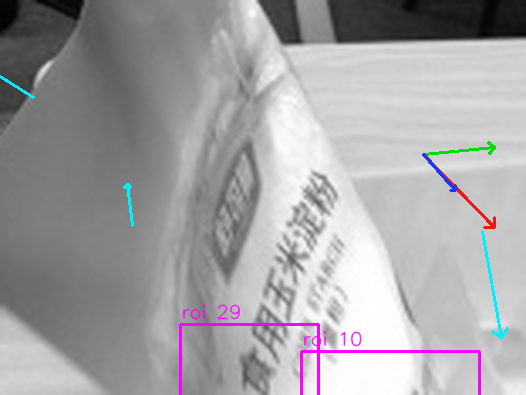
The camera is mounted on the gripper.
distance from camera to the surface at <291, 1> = 62 in
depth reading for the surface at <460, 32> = 60 in
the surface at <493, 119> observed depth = 16 in
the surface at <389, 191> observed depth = 10 in
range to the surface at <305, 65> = 17 in
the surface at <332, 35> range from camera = 58 in
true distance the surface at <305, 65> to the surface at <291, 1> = 47 in
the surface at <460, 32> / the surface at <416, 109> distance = 46 in
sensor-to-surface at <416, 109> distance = 16 in
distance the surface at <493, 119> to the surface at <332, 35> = 43 in
